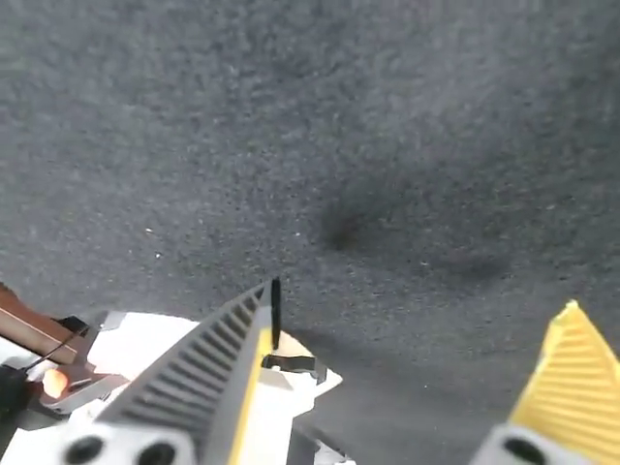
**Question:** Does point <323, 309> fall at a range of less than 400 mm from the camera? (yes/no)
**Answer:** yes

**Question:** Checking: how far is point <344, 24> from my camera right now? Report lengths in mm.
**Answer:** About 92 mm from the camera.

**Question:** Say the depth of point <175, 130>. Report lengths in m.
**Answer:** Point <175, 130> sits about 0.12 m away.

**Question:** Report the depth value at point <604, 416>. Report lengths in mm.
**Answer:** The camera is 76 mm from point <604, 416>.

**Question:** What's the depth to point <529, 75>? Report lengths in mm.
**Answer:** Maybe 94 mm.

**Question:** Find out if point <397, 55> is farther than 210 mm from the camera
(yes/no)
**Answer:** no

